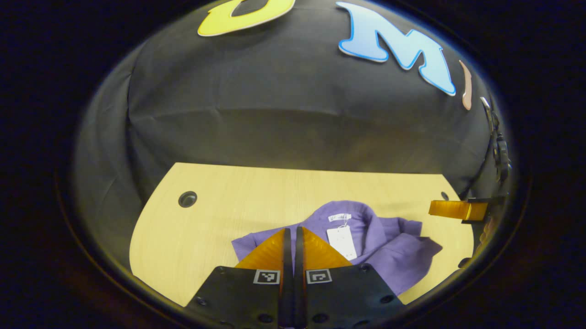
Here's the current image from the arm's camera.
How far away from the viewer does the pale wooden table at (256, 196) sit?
33.2 centimeters

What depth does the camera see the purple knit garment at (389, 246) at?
20.3 centimeters

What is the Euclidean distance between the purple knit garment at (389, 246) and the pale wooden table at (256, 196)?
32.3 centimeters

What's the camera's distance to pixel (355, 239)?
24.6 centimeters

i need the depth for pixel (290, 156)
40.5 centimeters

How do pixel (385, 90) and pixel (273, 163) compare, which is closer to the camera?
pixel (385, 90)

